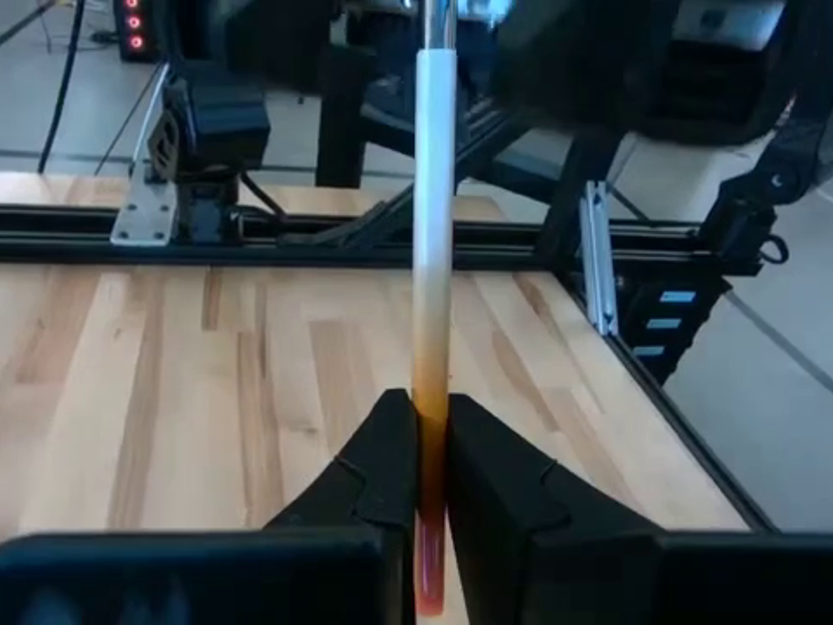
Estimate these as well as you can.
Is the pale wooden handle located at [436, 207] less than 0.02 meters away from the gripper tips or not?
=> No
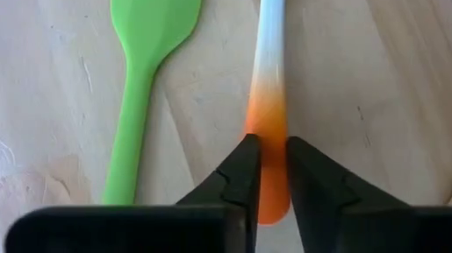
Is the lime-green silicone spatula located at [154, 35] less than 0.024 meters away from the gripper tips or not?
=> No
